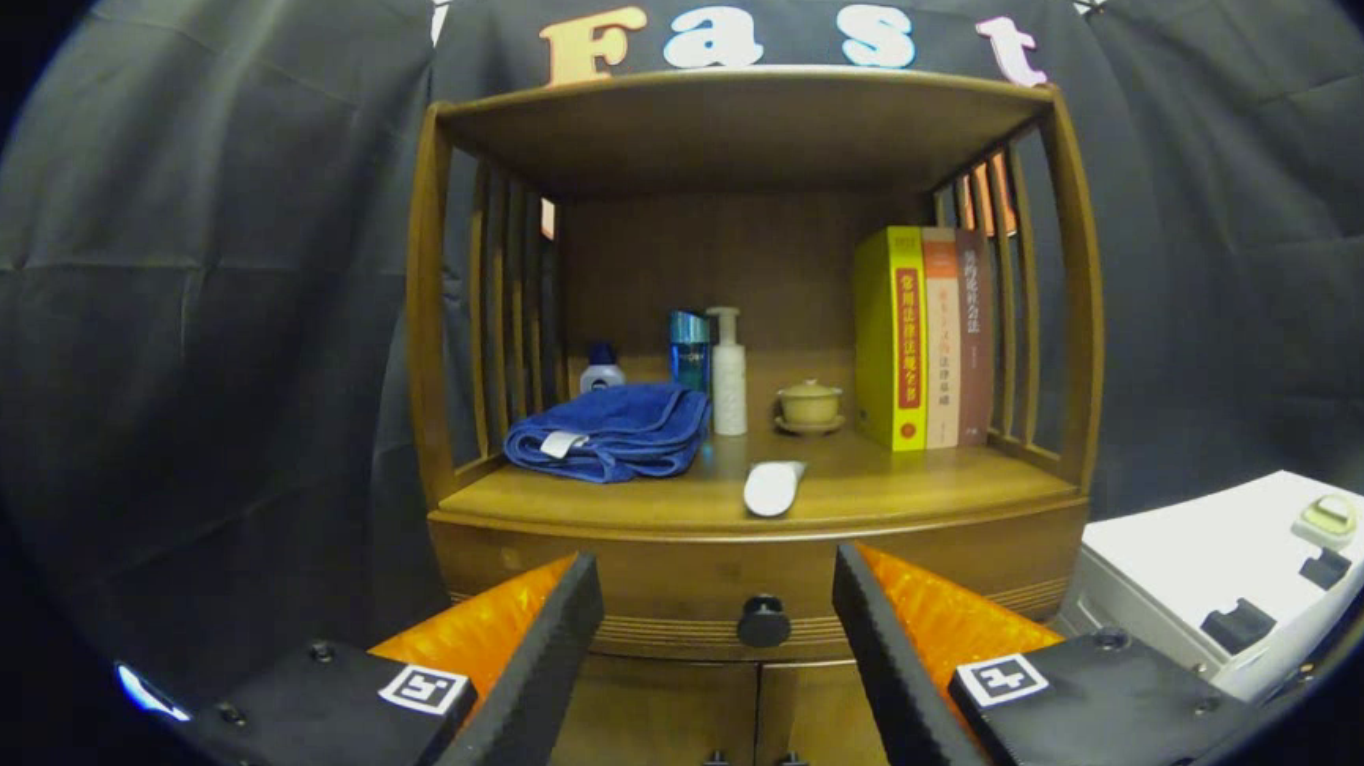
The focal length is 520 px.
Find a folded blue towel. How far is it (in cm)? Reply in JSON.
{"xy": [611, 431], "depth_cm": 50.0}
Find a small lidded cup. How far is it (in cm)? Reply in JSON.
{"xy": [809, 404], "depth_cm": 65.1}
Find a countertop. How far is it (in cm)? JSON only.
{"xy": [893, 486], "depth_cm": 43.5}
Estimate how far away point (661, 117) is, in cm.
46.3
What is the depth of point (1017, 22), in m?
1.16
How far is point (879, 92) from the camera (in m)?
0.40
